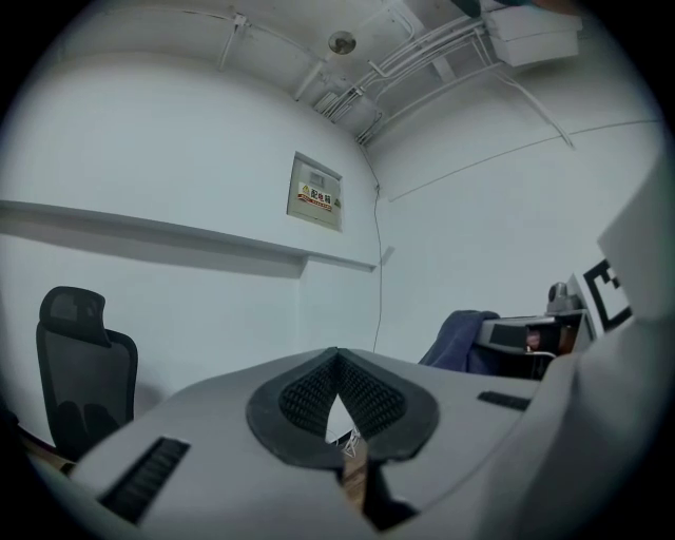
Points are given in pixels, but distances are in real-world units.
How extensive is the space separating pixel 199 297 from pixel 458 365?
992 millimetres

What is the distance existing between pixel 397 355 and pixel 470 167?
1.685 metres

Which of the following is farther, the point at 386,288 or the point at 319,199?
the point at 386,288

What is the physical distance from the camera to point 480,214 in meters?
0.883

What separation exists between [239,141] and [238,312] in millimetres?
1032

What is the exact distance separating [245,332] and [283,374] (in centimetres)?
91.8

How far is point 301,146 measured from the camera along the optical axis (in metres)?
1.042

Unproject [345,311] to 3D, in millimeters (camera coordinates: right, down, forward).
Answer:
(62, 308, 1165)

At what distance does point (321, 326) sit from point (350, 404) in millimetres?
973

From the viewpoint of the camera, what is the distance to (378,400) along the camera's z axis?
63mm

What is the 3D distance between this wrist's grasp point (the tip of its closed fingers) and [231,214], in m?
0.847

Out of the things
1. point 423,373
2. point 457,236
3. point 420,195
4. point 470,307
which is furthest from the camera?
point 420,195

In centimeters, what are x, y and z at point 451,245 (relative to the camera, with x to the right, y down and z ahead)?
(85.5, -18.9, 102.9)

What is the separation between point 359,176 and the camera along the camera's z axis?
147.2 cm

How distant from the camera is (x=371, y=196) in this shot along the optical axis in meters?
1.547

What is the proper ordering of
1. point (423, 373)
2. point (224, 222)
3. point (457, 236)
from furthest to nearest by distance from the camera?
point (457, 236) → point (224, 222) → point (423, 373)

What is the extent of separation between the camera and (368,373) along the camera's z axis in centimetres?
7.2

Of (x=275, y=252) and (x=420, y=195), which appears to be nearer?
(x=275, y=252)

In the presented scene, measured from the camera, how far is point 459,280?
3.172 feet

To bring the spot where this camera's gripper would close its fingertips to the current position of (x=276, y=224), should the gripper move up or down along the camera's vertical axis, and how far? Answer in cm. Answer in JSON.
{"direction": "up", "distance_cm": 31.4}

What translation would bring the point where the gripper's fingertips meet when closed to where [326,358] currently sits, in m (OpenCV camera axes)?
(-0.015, 0.003, -0.016)

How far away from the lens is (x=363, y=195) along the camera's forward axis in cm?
145.3

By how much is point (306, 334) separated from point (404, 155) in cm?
188.7

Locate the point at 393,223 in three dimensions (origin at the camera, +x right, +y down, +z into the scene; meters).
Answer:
(0.536, -0.450, 1.421)

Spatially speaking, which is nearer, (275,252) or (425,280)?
(275,252)

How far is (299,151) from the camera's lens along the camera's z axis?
1020 millimetres

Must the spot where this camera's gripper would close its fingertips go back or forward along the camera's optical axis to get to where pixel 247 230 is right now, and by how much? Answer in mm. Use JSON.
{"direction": "forward", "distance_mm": 618}
